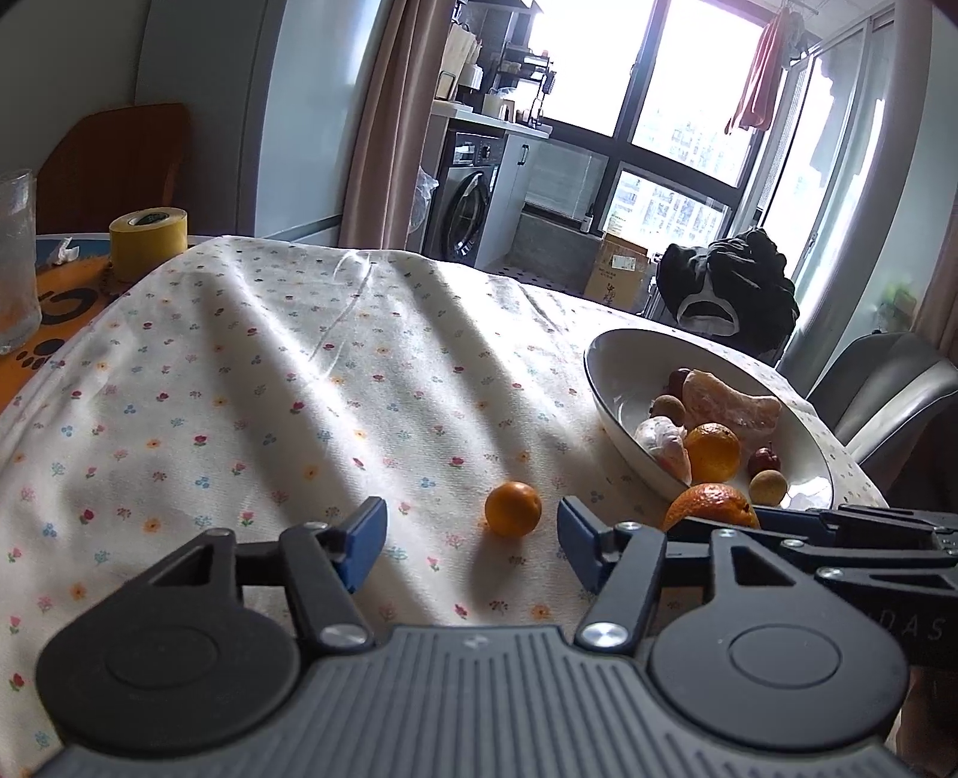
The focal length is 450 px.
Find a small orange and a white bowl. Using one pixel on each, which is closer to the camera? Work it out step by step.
Small orange: at (514, 506), depth ~ 18.7 cm
White bowl: at (630, 365), depth ~ 31.7 cm
Compare the depths: 18.7 < 31.7
Closer to the camera: small orange
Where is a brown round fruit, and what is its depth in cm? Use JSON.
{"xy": [763, 460], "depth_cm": 25.9}
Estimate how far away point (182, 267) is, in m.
0.30
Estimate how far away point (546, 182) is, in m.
2.56
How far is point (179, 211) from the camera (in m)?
0.33
